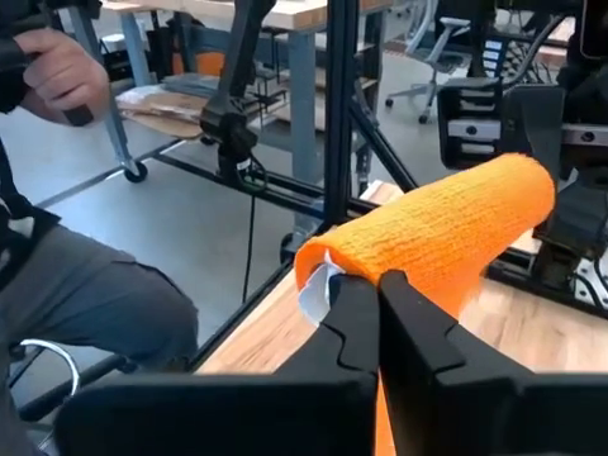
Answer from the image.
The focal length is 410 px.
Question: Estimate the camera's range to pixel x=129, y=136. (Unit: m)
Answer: Approximately 2.847 m.

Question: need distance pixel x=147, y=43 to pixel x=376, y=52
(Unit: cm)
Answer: Close to 196.3 cm.

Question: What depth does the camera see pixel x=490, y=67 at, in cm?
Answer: Estimated at 189.5 cm.

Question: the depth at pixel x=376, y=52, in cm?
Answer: It's about 175.0 cm away.

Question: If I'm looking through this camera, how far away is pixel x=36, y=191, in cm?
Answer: The camera is 229.8 cm from pixel x=36, y=191.

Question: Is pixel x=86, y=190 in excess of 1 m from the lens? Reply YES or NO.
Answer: YES

